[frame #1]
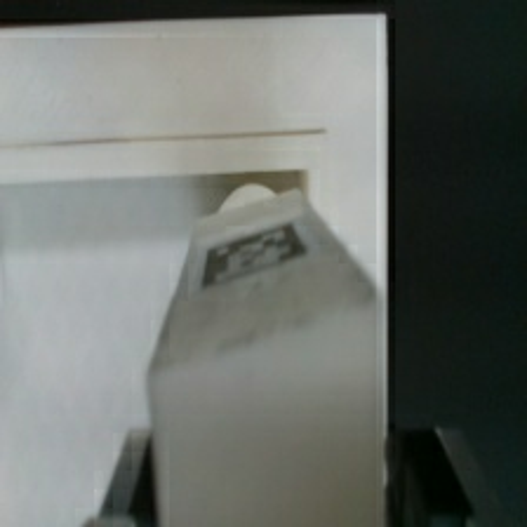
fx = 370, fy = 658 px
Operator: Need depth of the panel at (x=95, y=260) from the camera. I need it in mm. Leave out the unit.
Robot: 151
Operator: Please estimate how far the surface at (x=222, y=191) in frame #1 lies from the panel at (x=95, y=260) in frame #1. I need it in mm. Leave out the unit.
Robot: 54
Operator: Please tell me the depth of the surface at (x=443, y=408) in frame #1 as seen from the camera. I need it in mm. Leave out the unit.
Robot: 164
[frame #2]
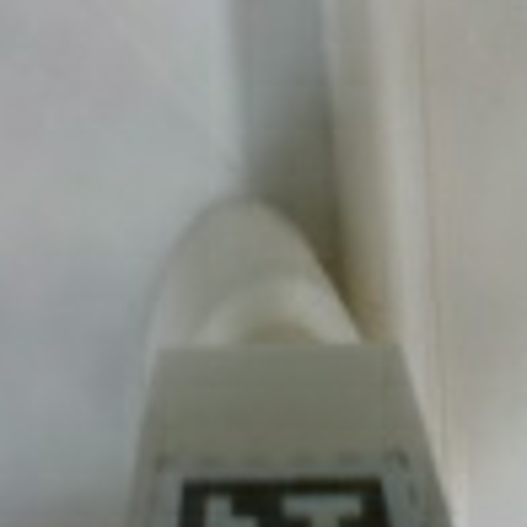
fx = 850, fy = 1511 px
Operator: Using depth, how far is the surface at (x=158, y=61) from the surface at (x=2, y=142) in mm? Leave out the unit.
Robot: 26
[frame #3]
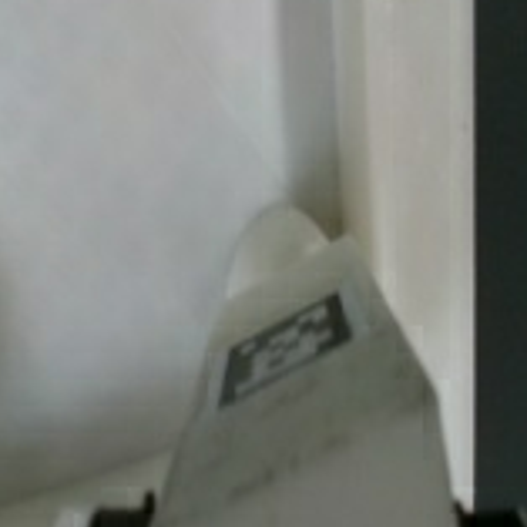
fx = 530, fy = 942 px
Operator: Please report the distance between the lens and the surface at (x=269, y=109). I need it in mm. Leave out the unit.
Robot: 147
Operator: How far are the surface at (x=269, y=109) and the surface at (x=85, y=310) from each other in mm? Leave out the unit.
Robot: 60
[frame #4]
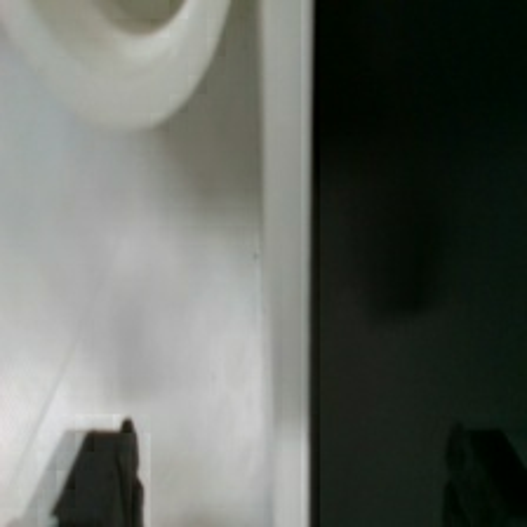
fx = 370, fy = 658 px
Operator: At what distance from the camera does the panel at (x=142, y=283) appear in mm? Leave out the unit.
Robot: 91
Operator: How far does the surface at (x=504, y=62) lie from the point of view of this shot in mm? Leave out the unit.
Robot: 86
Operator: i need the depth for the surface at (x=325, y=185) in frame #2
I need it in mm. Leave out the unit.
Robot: 146
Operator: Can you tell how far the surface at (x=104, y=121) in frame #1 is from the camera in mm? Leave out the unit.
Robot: 122
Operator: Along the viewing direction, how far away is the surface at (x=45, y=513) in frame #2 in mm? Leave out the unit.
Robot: 145
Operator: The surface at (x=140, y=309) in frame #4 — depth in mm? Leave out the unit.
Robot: 93
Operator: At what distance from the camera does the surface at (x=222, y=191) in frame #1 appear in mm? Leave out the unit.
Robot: 151
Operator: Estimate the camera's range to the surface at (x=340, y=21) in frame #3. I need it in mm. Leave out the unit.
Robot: 142
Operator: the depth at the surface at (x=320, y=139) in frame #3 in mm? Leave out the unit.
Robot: 150
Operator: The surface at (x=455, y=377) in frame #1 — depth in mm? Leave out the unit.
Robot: 163
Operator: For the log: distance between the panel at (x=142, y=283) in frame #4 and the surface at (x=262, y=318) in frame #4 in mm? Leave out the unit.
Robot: 30
